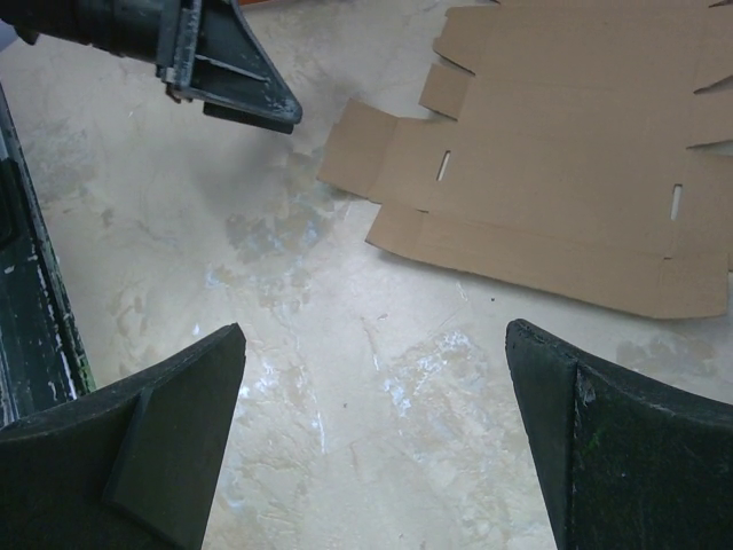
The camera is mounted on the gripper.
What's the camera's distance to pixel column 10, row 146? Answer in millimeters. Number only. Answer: 561
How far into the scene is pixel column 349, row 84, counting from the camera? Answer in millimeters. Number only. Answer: 447
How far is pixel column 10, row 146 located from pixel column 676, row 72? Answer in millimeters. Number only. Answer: 732
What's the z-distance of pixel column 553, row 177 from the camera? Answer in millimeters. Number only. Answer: 357
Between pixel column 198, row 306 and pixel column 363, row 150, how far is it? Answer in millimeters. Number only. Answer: 205
